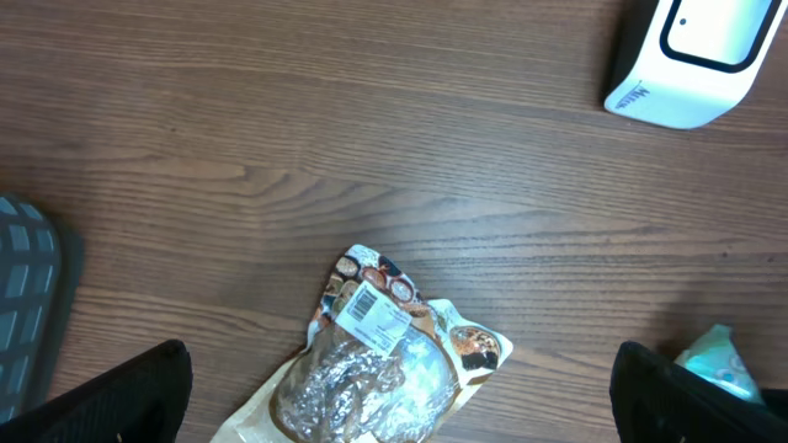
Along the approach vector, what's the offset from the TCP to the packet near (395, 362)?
6.2 inches.
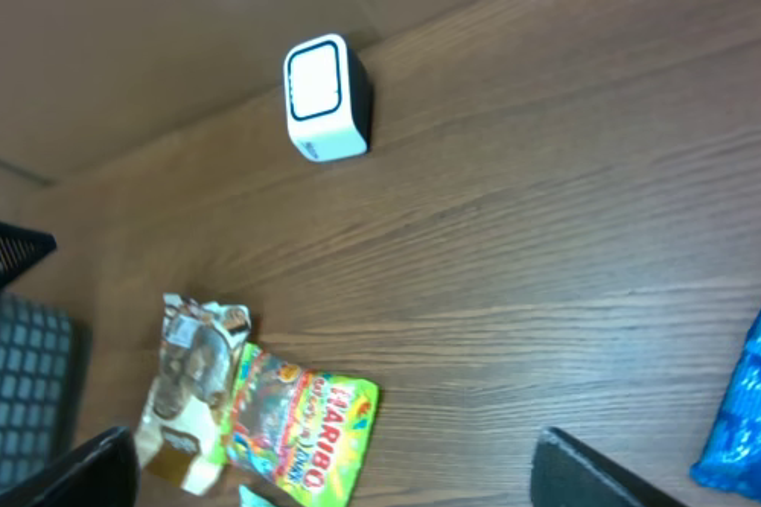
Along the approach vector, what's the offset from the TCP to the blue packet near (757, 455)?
6.7 inches.
